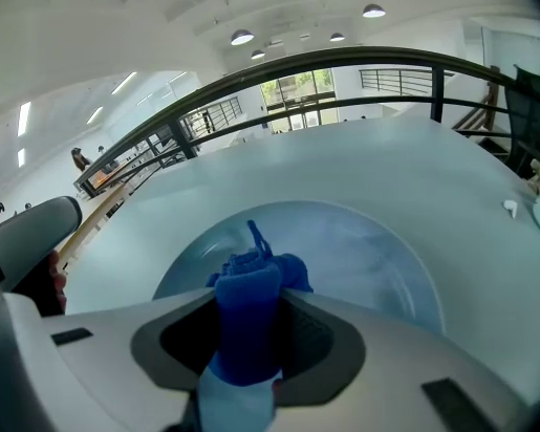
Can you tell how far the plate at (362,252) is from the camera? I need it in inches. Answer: 6.0 in
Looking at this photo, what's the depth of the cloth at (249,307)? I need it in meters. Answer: 0.081 m
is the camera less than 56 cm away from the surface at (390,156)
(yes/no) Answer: yes
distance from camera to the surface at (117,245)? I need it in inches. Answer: 10.9 in
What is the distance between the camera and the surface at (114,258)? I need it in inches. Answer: 9.7 in
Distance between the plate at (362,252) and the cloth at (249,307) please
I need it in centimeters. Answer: 12.8 cm
